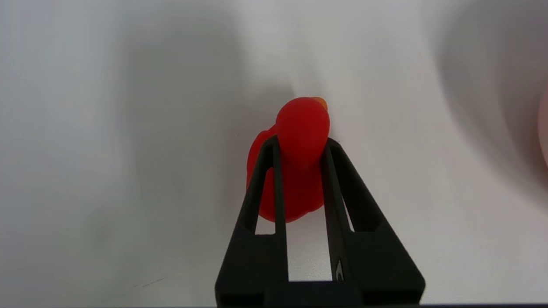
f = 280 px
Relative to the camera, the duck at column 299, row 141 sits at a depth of 11.6 cm.
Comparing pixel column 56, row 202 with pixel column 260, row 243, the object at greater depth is pixel column 56, row 202.
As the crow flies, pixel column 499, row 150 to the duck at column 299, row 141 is 13.1 cm.
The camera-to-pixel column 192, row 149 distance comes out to 15.6 cm.
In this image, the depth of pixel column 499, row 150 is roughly 16.2 cm.
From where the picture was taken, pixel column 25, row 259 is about 14.1 cm away.
